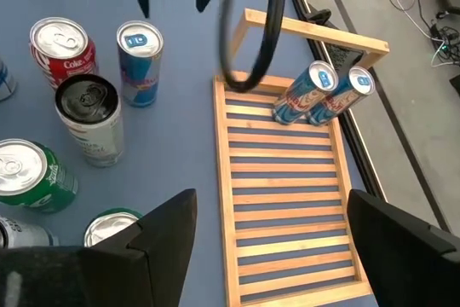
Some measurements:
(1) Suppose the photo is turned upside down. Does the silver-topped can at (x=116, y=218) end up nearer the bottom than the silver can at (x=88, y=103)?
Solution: no
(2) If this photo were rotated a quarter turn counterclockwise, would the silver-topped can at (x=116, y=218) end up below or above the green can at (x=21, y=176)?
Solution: above
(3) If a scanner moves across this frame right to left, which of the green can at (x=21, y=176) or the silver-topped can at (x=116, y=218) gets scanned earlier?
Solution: the silver-topped can
